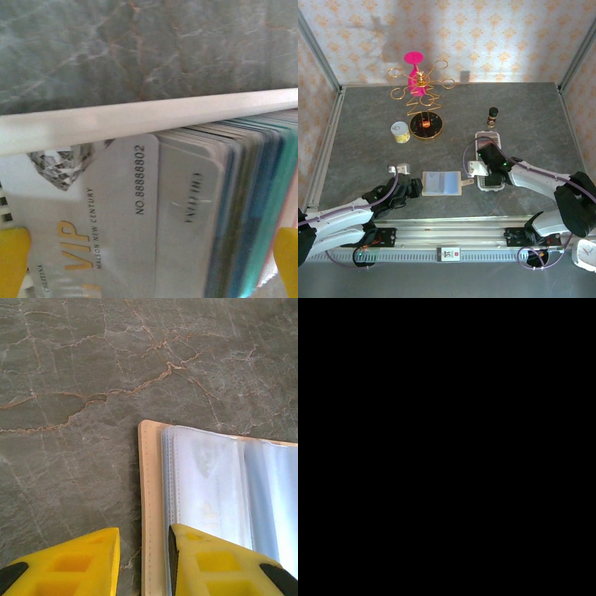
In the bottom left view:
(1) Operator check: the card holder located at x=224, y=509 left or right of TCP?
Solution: Right
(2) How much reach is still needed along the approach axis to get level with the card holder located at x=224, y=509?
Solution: 45mm
